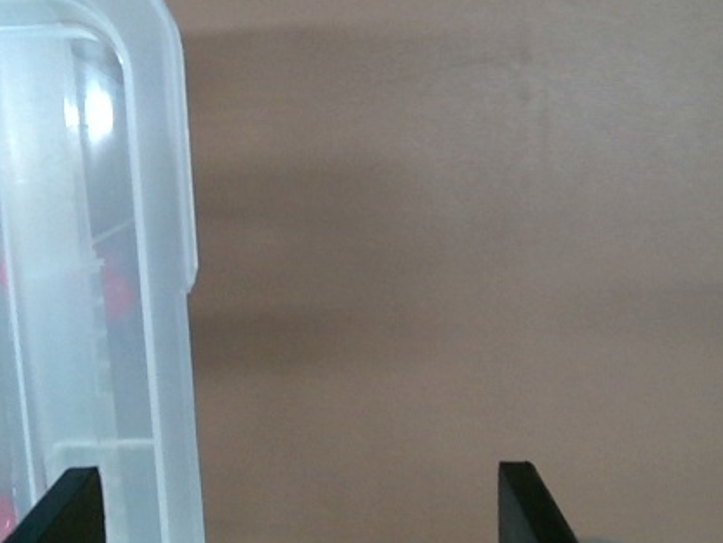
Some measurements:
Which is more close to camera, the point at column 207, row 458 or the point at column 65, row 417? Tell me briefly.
It's the point at column 65, row 417.
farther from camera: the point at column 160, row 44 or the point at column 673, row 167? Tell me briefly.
The point at column 673, row 167 sits farther back.
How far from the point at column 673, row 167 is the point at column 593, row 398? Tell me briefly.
approx 136 millimeters
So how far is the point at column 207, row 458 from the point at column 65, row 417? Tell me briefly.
approx 133 millimeters
